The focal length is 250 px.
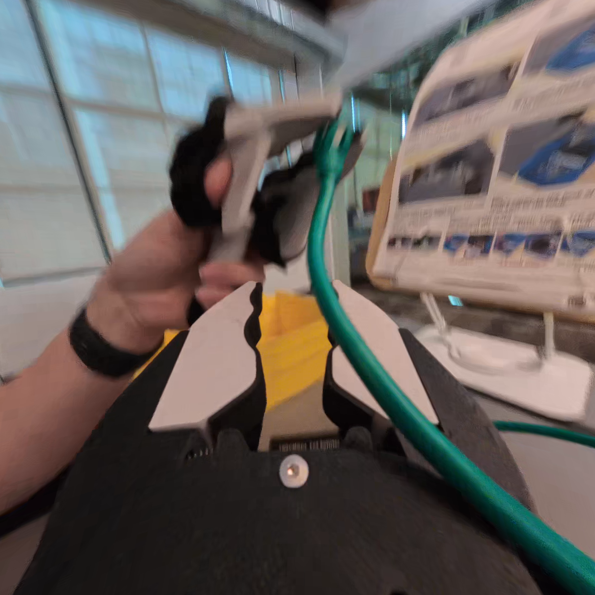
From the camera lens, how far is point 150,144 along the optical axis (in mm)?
2425

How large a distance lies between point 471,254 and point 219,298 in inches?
12.63

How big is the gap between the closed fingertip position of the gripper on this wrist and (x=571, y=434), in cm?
21.3

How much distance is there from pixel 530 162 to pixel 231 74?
3581mm

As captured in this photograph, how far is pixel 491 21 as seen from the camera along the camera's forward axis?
8.126 ft

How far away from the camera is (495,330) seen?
2048mm

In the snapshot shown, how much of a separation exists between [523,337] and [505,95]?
2.211 metres

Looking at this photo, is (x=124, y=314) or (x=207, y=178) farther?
(x=124, y=314)

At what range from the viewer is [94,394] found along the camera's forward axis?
195mm

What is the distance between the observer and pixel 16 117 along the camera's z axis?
187.8cm

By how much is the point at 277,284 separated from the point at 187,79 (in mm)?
2393

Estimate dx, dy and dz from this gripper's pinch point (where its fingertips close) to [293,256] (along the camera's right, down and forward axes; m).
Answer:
(-0.001, -0.017, 0.003)

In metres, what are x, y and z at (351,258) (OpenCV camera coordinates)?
(0.861, -0.616, 3.951)

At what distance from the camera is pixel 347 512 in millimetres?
45

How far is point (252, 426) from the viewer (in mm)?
77

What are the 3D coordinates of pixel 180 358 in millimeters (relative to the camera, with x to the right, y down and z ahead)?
(-38, 20, 81)

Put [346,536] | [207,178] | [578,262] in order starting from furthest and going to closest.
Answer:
[578,262], [207,178], [346,536]

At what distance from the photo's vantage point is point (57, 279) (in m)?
2.090

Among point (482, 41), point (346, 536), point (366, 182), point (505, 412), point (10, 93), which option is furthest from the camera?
point (366, 182)

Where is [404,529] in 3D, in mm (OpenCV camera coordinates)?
(18, 40, 43)

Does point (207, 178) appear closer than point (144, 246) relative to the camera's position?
Yes

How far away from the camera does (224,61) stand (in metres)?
2.724

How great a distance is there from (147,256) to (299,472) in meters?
0.152

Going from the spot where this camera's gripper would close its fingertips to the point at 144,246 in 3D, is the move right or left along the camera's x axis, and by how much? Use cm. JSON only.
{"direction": "left", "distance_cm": 9.4}

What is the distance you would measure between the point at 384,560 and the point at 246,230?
0.524 feet

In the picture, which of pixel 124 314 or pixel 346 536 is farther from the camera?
pixel 124 314

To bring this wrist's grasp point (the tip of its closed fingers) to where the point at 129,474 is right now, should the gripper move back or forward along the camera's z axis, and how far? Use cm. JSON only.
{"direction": "back", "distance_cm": 9.2}
